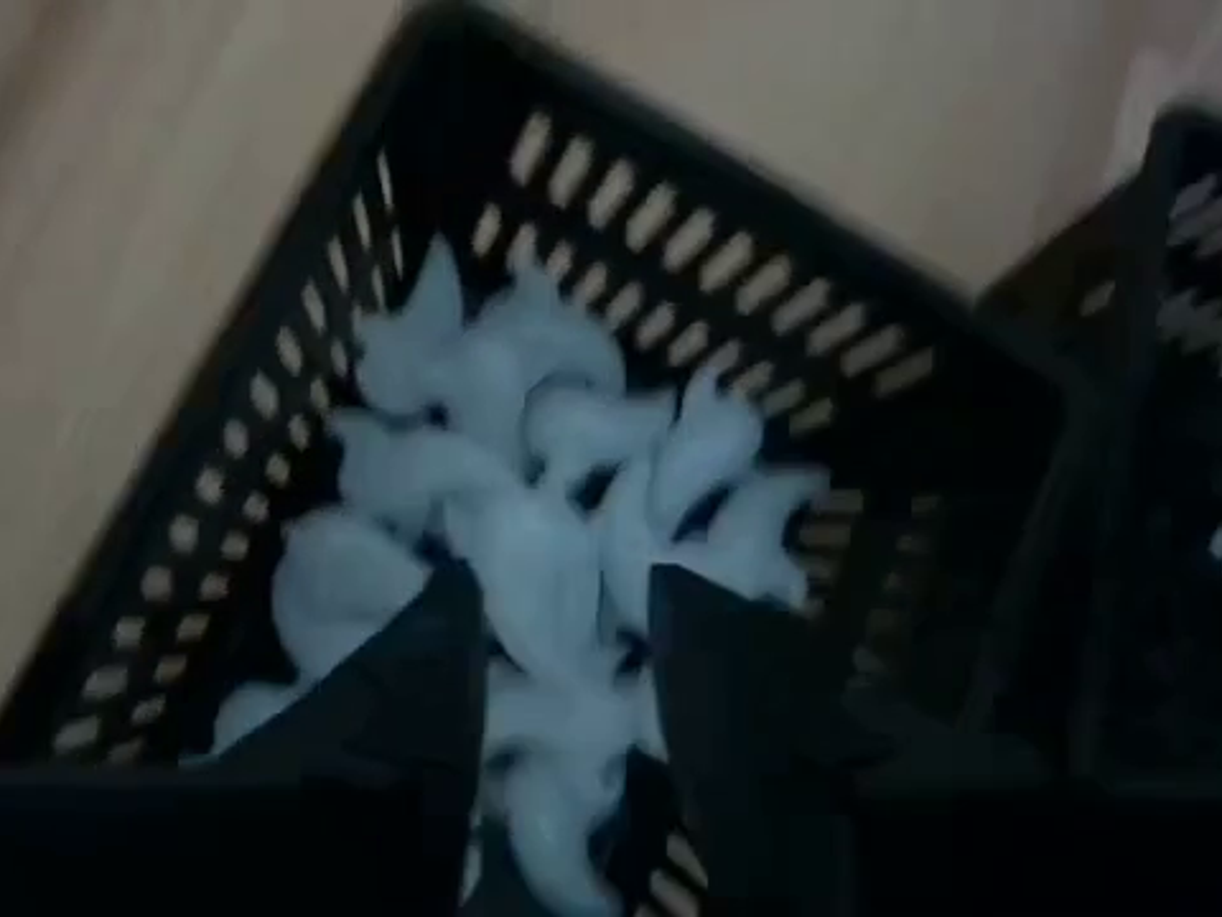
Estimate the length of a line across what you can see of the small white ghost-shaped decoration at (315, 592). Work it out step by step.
True size ≈ 2.3 cm
Opposite edges: (275, 627), (386, 533)
Size in pixels = sqrt((386 - 275)^2 + (627 - 533)^2) = 145 px
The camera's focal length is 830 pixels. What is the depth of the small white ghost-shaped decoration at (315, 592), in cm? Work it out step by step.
Depth = focal length * true size / size in pixels = 830 * 2.3 / 145 = 13.2 cm
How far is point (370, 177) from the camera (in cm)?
10.9
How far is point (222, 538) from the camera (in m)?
0.121
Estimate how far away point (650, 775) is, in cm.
14.6
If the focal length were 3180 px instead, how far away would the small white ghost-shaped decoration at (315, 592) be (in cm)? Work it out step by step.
Depth = focal length * true size / size in pixels = 3180 * 2.3 / 145 = 50.4 cm
